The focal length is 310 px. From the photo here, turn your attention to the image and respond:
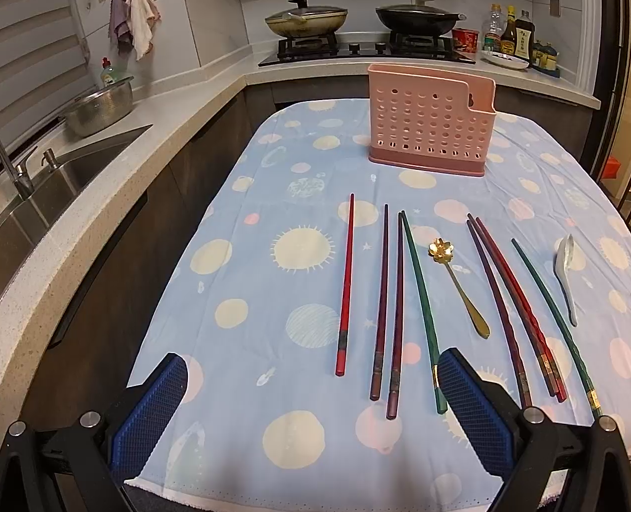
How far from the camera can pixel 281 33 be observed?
3.043 ft

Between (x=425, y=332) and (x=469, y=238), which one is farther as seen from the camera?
(x=469, y=238)

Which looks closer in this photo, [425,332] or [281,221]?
[425,332]

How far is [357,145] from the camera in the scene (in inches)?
19.61

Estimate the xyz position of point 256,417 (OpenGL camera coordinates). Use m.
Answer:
(-0.045, -0.125, -0.211)

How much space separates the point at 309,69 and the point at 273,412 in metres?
0.923

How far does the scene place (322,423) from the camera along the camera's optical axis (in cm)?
20.4

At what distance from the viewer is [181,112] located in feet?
2.005

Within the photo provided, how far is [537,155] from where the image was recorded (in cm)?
46.1

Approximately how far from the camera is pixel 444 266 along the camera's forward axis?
29.9cm

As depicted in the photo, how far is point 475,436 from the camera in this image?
2.90 inches

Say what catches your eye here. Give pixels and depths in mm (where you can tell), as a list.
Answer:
- pink perforated utensil holder (430, 129): 386 mm
- blue spotted cloth (259, 288): 302 mm
- red chopstick (346, 283): 294 mm
- steel sink (10, 238)
- white ceramic spoon (562, 266): 274 mm
- gold flower-bowl spoon (459, 283): 282 mm

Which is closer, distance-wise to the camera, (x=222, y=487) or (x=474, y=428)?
(x=474, y=428)

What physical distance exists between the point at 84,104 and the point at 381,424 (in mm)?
1012

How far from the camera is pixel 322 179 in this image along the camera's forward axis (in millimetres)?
430

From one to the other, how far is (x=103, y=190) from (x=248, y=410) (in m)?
0.399

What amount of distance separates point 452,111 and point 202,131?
0.544 meters

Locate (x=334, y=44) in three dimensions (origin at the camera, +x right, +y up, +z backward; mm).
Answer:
(77, 831, -993)
